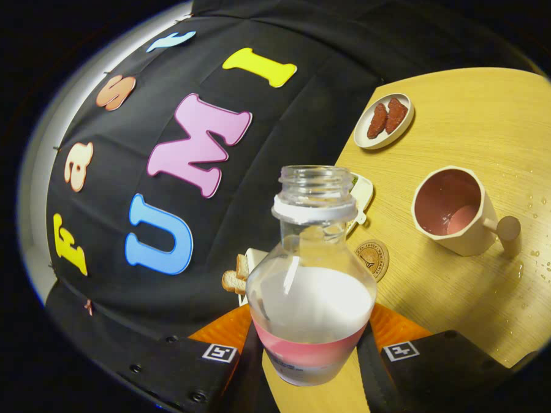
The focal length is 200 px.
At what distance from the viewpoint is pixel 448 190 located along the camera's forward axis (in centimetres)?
16.9

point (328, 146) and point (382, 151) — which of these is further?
point (328, 146)

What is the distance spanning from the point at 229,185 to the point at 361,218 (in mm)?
466

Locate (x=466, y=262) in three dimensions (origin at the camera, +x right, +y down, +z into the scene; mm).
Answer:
(226, 76, 149)

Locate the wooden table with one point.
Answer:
(485,129)

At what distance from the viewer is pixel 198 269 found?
2.307ft

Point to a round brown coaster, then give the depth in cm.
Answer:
[373, 258], 29.8 cm

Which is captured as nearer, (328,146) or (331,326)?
(331,326)

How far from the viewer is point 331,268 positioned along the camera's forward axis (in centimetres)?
7.6

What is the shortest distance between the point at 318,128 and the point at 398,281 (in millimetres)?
641

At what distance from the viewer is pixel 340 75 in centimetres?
65.7

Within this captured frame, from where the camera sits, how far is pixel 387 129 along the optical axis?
15.43 inches

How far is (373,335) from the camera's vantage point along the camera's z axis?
7.3cm

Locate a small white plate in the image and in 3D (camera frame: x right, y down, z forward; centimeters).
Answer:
(384,121), at (26.4, -25.9, 41.4)

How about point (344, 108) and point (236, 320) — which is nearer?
point (236, 320)

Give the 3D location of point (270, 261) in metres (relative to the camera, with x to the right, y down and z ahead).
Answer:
(-0.003, 0.029, 0.090)

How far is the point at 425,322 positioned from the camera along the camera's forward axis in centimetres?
15.7

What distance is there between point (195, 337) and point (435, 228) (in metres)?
0.26

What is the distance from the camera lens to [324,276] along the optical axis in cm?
7.5

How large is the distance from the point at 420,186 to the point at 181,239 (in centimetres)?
73.4

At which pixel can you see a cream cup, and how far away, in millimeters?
[458,210], 181 millimeters
